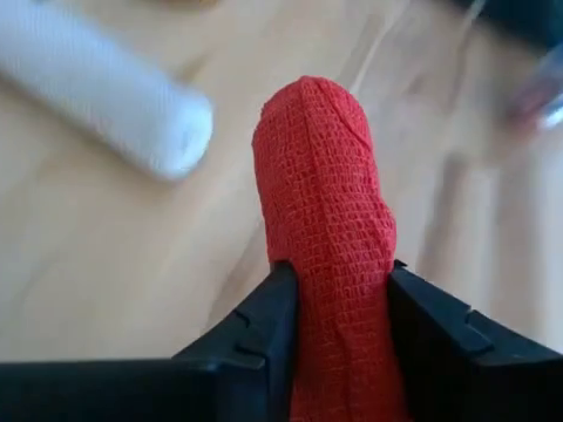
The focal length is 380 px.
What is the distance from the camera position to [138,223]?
0.687ft

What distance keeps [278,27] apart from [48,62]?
183mm

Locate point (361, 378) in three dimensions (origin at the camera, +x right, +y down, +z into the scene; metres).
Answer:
(0.017, 0.036, 0.080)

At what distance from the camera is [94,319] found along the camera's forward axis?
181 mm

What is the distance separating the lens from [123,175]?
0.729 feet

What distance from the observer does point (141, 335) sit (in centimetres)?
18.2

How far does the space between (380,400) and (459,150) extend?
0.26 m

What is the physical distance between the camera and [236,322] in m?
0.07

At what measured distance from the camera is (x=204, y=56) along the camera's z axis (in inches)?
11.22

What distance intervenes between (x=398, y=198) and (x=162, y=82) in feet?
0.53

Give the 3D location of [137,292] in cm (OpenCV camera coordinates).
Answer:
(-7.0, 4.0, 19.1)

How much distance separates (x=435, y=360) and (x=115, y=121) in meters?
0.19

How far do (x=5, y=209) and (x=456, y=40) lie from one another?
1.298 feet

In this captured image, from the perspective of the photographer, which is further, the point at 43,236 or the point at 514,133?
the point at 514,133

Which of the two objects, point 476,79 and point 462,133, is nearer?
point 462,133

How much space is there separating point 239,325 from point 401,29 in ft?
1.21

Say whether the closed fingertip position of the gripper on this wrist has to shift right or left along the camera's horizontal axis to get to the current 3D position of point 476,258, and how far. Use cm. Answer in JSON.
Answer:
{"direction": "right", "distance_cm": 11.0}

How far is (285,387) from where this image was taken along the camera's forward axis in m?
0.08

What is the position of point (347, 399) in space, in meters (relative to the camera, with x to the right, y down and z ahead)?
(0.014, 0.040, 0.079)

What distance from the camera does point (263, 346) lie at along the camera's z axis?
62 millimetres

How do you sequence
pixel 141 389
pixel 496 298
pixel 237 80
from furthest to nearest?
1. pixel 237 80
2. pixel 496 298
3. pixel 141 389

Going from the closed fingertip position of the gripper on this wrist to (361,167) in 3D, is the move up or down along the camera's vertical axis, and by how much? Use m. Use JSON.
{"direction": "up", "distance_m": 0.030}

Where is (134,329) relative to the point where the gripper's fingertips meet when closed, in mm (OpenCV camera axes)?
(-87, 37, 74)

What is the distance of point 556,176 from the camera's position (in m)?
0.30

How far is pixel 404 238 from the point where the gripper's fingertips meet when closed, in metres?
0.14

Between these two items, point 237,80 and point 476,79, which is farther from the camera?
point 476,79

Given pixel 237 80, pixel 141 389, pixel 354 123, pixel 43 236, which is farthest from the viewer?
pixel 237 80
